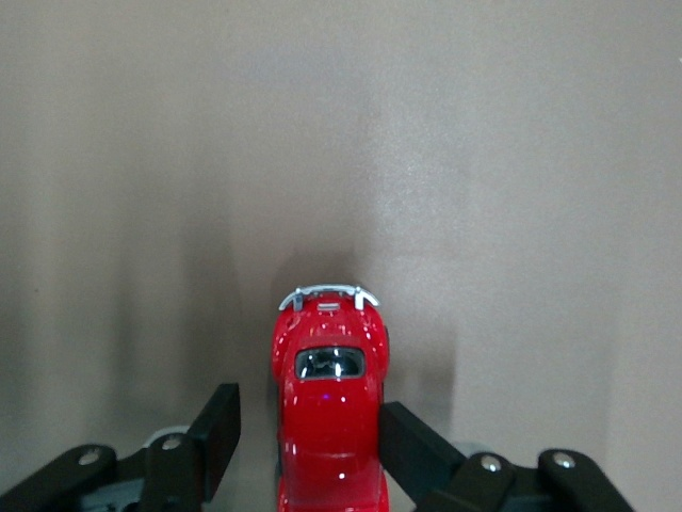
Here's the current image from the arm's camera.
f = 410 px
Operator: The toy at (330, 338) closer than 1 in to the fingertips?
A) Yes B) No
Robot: B)
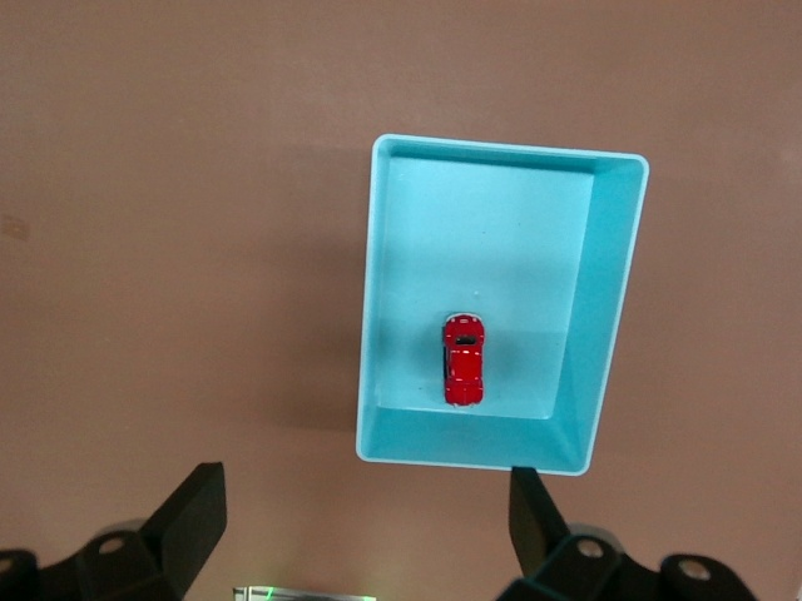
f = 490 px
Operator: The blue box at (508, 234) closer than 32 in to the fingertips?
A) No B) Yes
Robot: B)
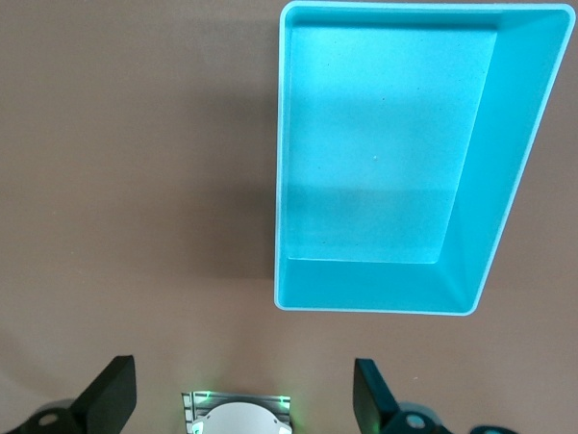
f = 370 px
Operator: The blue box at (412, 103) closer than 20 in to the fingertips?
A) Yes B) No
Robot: A)
